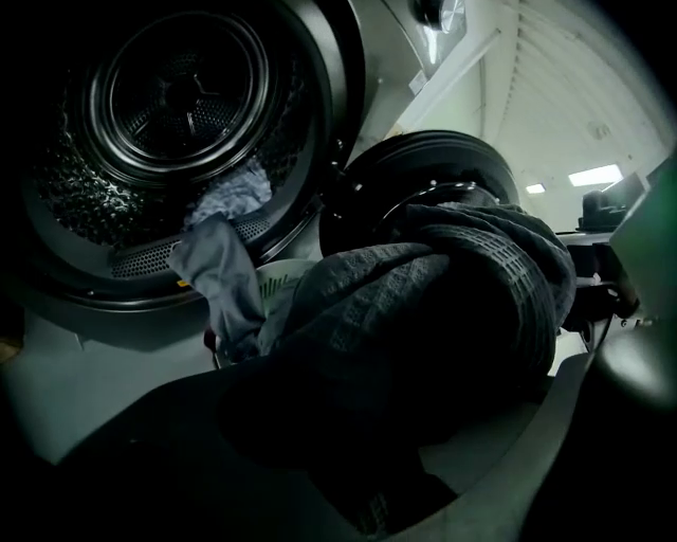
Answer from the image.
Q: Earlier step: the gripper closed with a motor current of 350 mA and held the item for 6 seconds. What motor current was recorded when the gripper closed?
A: The recorded motor current was 350 mA.
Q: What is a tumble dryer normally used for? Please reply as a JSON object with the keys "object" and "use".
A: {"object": "tumble dryer", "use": "drying wet laundry"}
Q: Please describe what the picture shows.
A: The picture shows a dim, wide-angle view of dark and grey fabric items in front of an open laundry machine with a metal drum.
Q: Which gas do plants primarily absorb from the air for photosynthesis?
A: Carbon dioxide
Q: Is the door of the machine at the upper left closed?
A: No, the machine at the upper left is open.
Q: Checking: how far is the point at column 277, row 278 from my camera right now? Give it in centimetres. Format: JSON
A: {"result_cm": 39}
